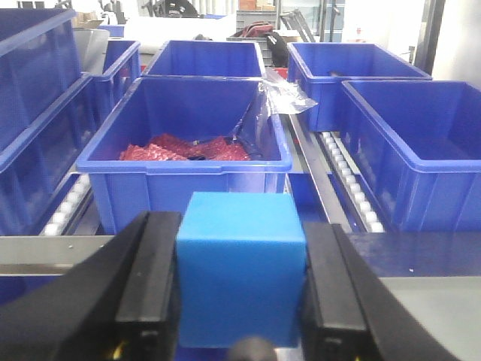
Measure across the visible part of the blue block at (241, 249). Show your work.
Physical size: about 4.3 cm
Opposite edges: (241, 192), (241, 337)
Apparent size = 337 - 192 = 145 px
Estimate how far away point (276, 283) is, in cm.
10.1
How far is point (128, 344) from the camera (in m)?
0.08
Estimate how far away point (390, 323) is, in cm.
7.4
